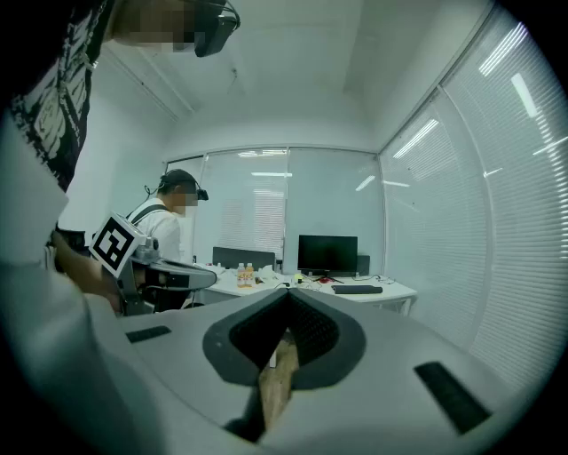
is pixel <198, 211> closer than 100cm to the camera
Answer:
Nope.
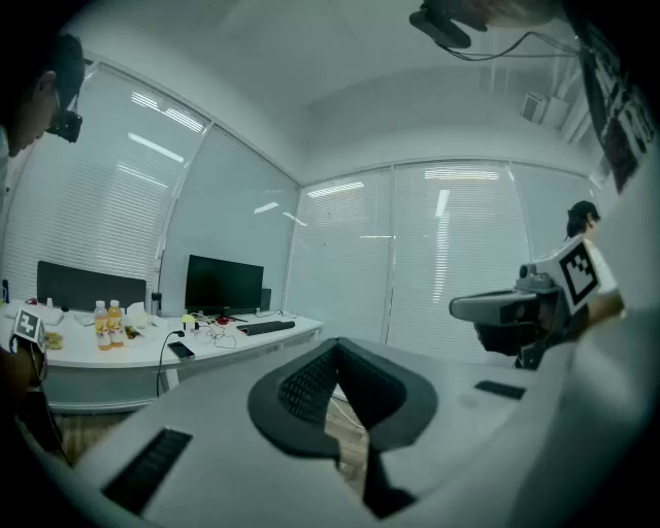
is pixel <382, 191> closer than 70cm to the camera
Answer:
Nope.
